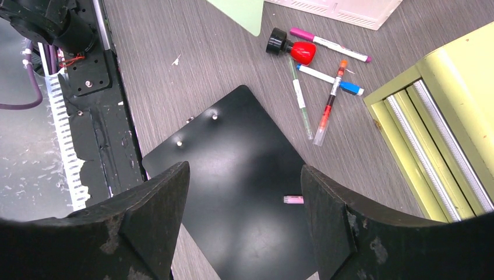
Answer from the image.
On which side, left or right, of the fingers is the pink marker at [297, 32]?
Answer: Right.
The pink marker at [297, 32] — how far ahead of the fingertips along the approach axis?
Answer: Roughly 32.8 centimeters.
